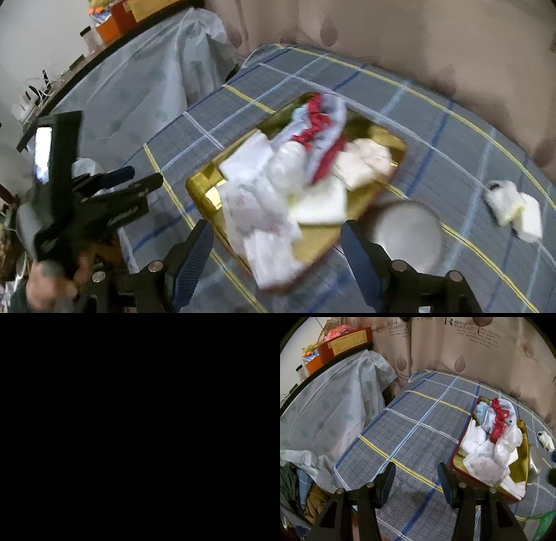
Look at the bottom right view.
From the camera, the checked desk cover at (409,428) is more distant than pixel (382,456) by 3.9cm.
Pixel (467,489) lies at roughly 6.8cm from the camera.
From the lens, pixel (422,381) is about 38.3cm away.
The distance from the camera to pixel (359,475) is 18.4cm.
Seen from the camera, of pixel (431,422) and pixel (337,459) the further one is pixel (337,459).
